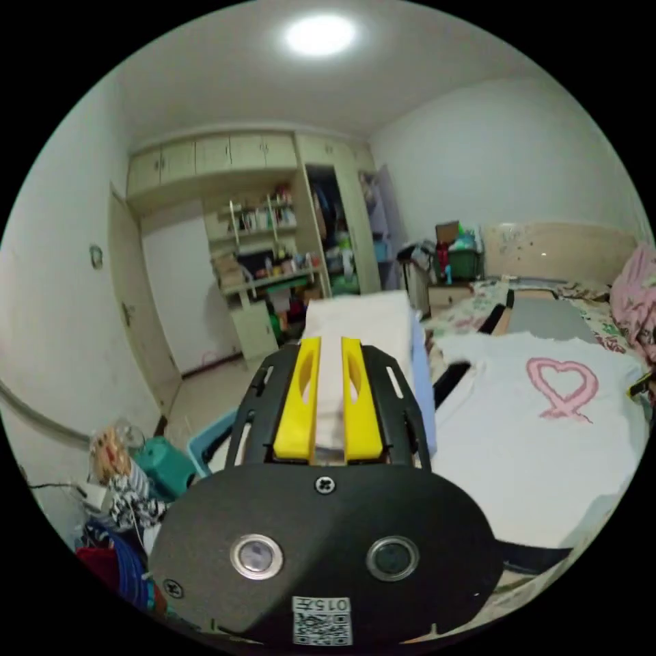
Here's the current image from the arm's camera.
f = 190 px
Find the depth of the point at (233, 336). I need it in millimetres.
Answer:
The point at (233, 336) sits about 2446 mm away.
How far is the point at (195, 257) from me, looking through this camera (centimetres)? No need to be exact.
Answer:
Roughly 204 cm from the viewpoint.
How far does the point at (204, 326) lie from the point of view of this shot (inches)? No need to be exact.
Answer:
Roughly 88 in from the viewpoint.
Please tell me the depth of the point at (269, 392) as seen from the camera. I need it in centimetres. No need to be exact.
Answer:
Roughly 8 cm from the viewpoint.
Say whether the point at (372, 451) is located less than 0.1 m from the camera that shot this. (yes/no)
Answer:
yes
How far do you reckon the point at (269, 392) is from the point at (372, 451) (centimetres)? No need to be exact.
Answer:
It comes to 5 cm.
